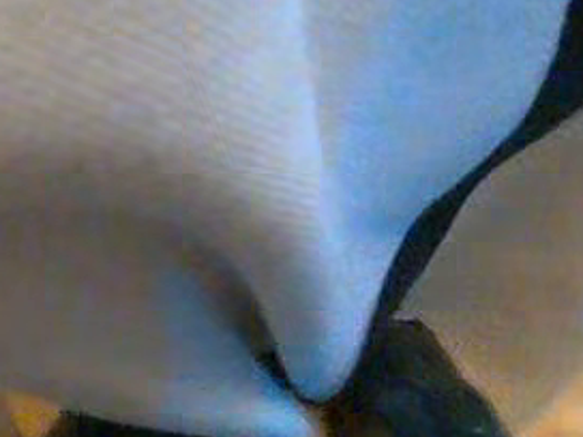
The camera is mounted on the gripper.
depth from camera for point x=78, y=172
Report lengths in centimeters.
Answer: The depth is 5.3 cm.
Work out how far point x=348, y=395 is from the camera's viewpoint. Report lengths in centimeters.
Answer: It's 7.9 cm away.
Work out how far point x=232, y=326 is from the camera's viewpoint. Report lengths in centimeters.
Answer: Roughly 6.7 cm from the viewpoint.
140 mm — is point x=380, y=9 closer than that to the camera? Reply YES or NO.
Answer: YES
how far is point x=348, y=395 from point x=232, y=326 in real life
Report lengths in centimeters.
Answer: Estimated: 1.7 cm.
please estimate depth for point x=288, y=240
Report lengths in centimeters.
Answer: The camera is 6.1 cm from point x=288, y=240.
